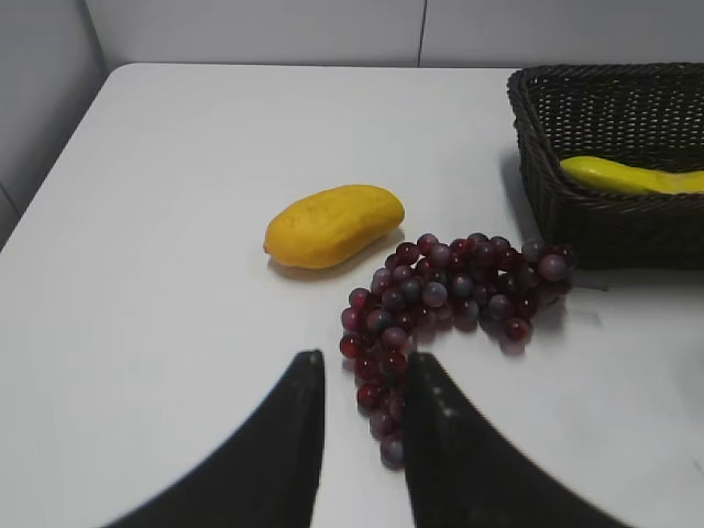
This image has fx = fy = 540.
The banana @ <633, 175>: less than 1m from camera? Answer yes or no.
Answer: Yes.
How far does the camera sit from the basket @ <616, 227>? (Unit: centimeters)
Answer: 40.5cm.
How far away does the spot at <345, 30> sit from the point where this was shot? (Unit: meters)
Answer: 0.668m.
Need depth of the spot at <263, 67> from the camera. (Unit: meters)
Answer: 0.680m.
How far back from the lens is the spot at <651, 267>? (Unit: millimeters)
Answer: 461mm.
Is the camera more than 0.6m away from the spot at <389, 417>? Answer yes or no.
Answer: No.
